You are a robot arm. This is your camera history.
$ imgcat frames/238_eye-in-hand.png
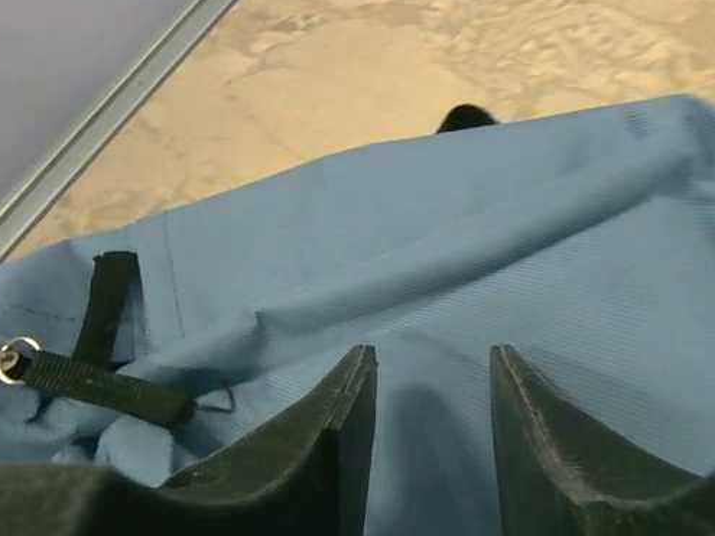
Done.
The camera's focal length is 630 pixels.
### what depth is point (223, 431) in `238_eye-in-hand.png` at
0.175 m

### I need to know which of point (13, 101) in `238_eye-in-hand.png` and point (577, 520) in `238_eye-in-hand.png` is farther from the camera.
point (13, 101) in `238_eye-in-hand.png`

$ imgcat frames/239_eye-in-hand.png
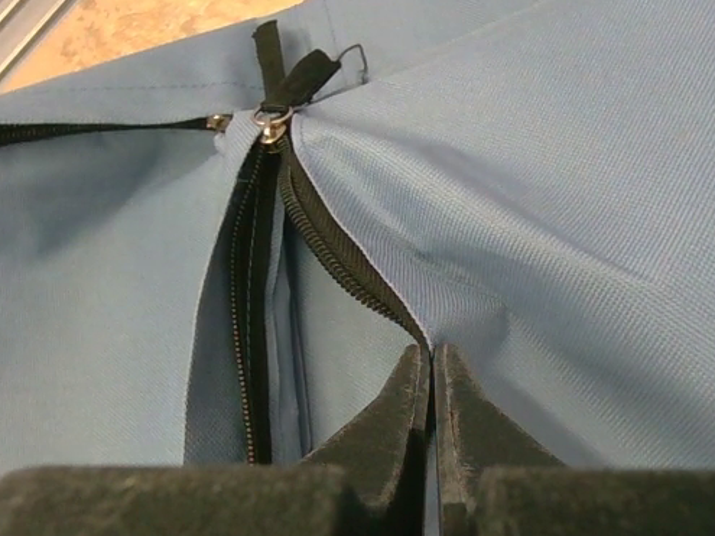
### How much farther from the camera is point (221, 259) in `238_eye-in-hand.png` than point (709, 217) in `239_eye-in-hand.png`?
0.042 m

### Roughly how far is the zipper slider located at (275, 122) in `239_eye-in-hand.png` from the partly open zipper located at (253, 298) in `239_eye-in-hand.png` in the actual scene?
0.056 m

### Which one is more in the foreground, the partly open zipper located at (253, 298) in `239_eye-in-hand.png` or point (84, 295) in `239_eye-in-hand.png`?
the partly open zipper located at (253, 298) in `239_eye-in-hand.png`

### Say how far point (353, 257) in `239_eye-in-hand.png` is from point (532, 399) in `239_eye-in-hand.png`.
0.065 m

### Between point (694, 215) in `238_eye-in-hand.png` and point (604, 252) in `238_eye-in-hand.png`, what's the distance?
0.027 m

